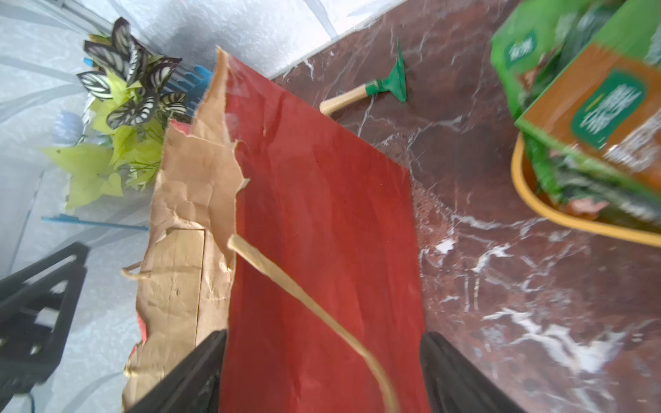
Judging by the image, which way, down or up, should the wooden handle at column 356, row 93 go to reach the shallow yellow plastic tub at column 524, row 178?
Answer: down
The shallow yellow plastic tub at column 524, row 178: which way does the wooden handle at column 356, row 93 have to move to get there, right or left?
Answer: right
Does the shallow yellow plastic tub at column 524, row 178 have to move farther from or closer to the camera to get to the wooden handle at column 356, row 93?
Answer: farther
